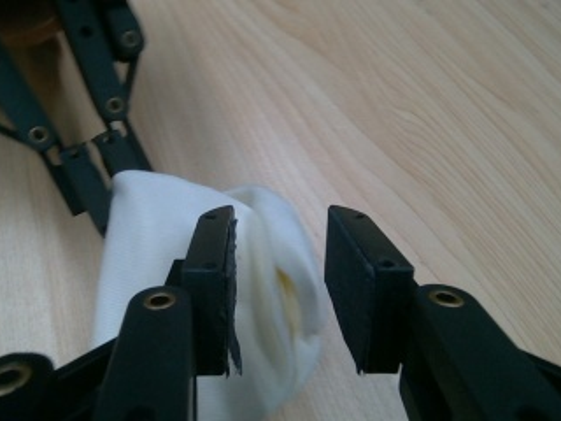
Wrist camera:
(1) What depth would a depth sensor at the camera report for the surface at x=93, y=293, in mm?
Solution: 137 mm
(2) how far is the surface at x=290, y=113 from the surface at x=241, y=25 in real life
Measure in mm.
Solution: 75 mm
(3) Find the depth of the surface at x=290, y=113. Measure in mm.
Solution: 206 mm
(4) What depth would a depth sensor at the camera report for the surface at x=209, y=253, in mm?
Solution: 72 mm
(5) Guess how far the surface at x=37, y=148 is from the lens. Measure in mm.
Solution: 118 mm
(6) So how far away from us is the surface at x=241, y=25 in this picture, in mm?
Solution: 235 mm
